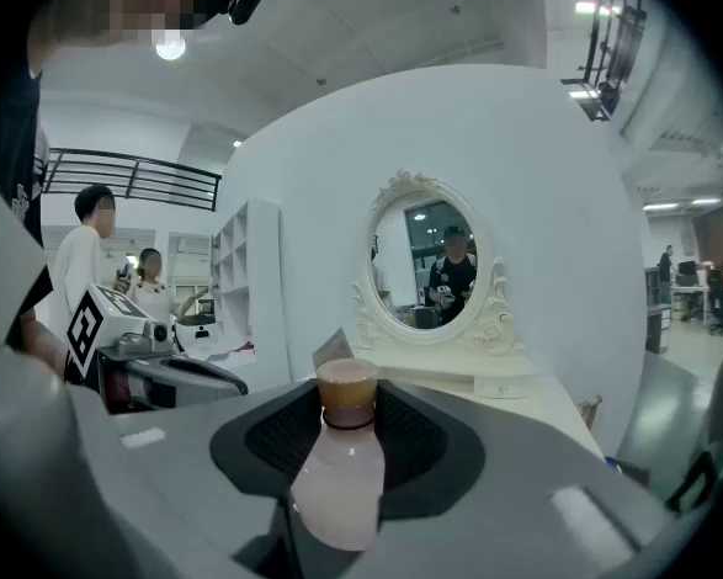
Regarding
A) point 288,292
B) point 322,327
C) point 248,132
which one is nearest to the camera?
point 322,327

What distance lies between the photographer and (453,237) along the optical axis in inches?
25.37

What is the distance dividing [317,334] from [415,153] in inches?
42.27

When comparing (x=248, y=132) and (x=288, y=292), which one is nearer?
(x=288, y=292)

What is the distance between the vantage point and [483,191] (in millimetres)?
552

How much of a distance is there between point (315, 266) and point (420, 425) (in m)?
1.075

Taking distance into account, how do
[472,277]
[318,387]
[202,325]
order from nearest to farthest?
[318,387] → [472,277] → [202,325]

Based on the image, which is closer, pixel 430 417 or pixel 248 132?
pixel 430 417

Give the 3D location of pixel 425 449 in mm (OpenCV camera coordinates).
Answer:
(27, 66, 61)

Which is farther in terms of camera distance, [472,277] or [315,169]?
[315,169]

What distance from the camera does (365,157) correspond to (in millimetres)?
849

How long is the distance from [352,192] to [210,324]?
6.943 ft

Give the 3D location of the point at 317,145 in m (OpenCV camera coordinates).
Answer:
(-0.301, -0.998, 1.089)

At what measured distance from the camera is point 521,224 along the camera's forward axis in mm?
493

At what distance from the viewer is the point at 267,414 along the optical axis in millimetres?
62

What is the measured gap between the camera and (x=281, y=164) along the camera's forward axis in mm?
1360

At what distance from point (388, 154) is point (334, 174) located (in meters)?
0.365

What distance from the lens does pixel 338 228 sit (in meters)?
0.974

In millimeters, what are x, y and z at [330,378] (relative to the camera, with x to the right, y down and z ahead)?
(-16, 47, 91)

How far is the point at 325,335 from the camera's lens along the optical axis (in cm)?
104.4

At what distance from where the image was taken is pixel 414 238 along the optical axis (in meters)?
0.734

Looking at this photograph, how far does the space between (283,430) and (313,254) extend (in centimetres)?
109.1

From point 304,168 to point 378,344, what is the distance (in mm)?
1258
